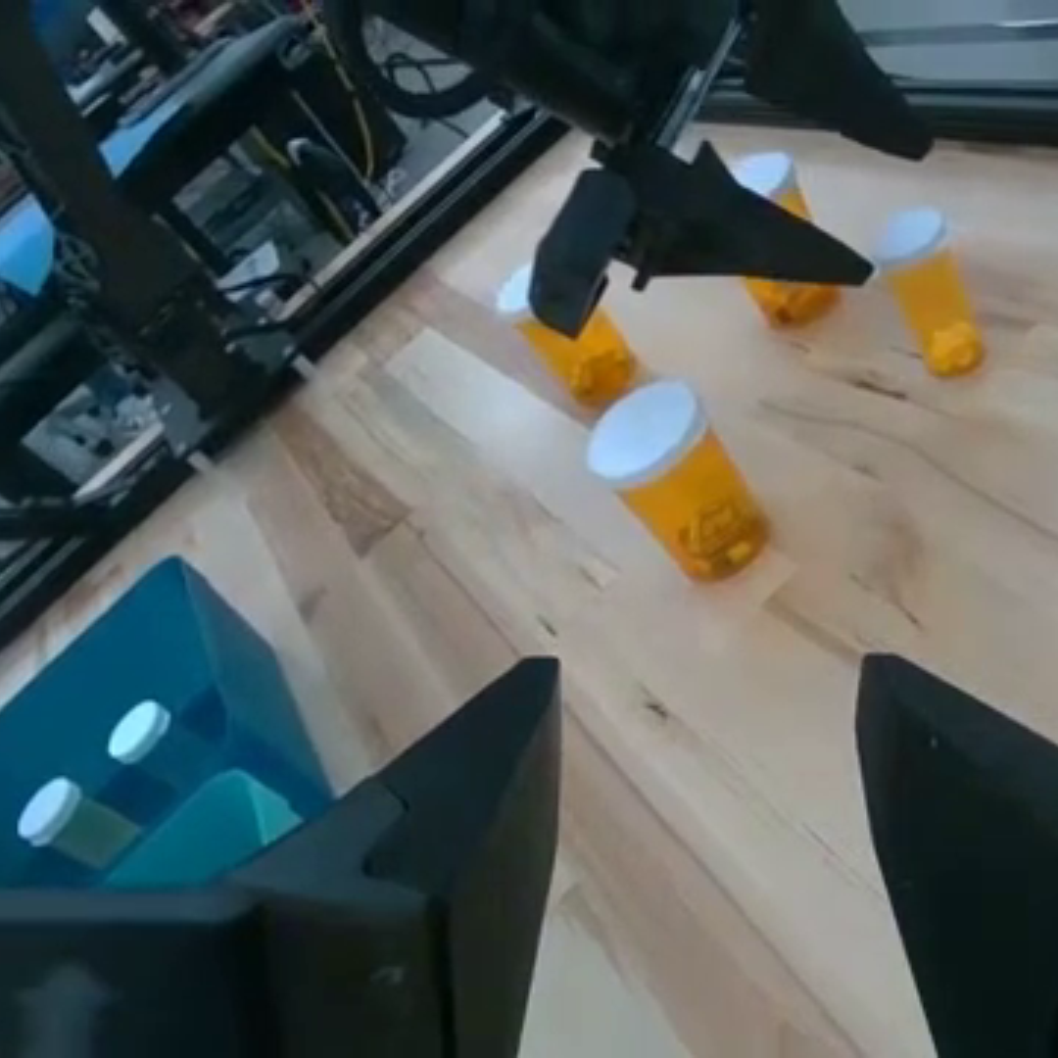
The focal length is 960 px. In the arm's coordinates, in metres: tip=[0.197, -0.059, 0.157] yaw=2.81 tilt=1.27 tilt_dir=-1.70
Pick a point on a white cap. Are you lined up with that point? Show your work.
White cap: at (653, 424)
Going straight down, the gripper lands: below the image
Error right in the image ≈ -0.055 m
Error up in the image ≈ 0.208 m
Image right, in the arm's axes = (cos(yaw), sin(yaw)) = (cos(2.81), sin(2.81)) = (-0.946, 0.326)
Image up, in the arm's axes = (-sin(yaw), cos(yaw)) = (-0.326, -0.946)
Move = error right * image right + error up * image up = -0.055 * (-0.946, 0.326) + 0.208 * (-0.326, -0.946) = (-0.016, -0.215) m
New position = tip + move = (0.197, -0.059) + (-0.016, -0.215) = (0.181, -0.274) m
Distance to move = sqrt((-0.016)^2 + (-0.215)^2) = 0.216 m
Lined up (within 0.02 m)? 0.216 >= 0.02, so no
